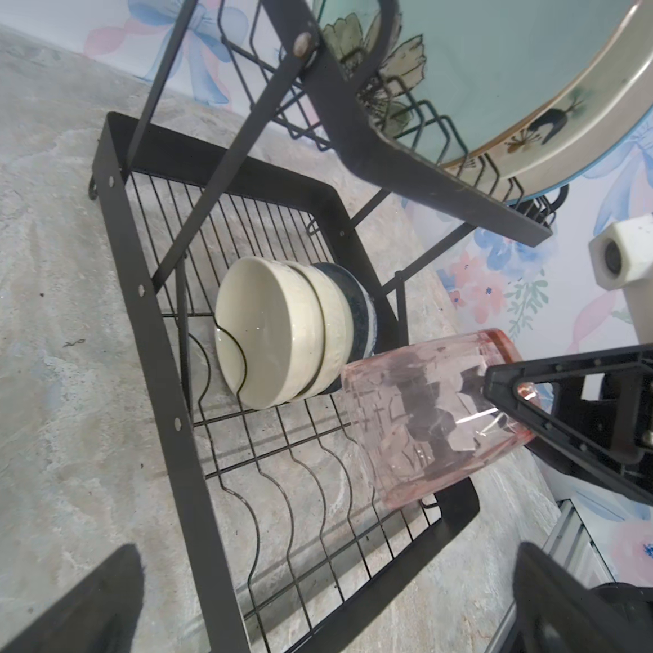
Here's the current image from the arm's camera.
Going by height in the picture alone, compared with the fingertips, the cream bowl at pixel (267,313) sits higher.
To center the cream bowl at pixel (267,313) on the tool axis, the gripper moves 1.8 inches left and 1.0 inches down.
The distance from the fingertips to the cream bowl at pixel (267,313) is 8.9 inches.
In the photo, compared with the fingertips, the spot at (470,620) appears lower.
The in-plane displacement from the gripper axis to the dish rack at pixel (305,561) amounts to 0.7 inches left and 8.2 inches down.
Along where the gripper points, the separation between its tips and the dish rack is 5.9 inches.
